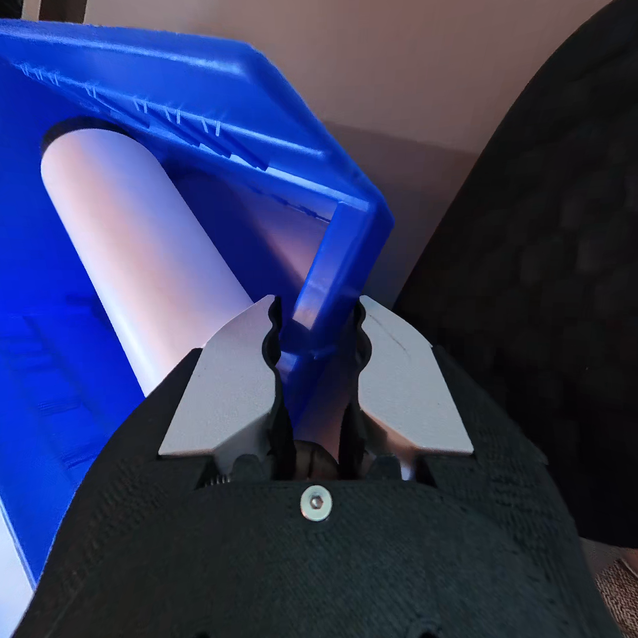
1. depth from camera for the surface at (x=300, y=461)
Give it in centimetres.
14.8 cm
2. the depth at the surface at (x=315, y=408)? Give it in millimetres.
166 mm
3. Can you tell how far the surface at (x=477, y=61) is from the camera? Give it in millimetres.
119 mm
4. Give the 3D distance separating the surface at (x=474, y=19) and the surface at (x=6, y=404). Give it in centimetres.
33.7 cm
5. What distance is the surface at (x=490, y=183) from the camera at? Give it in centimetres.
10.7 cm
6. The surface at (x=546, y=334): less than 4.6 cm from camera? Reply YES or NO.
NO
